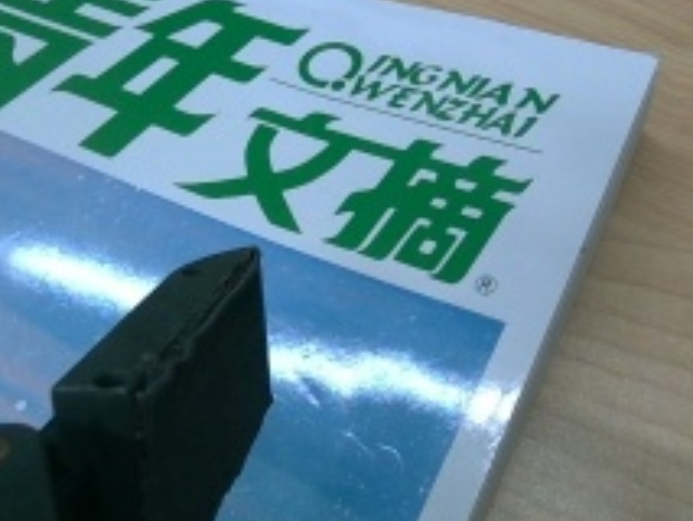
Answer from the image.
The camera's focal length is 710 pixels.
Q1. Of the two, point (x=613, y=30) and point (x=466, y=294), which one is farther back?
A1. point (x=613, y=30)

Q2. Of the two, point (x=623, y=89) and point (x=421, y=450), which one is farther back?
A2. point (x=623, y=89)

Q3. camera to point (x=408, y=437) distance pls
Answer in centimetres. Leave out the unit.
A3. 11.7

Q4. Find the depth of point (x=623, y=437). Answer in centimetres. Leave out the unit.
A4. 13.1

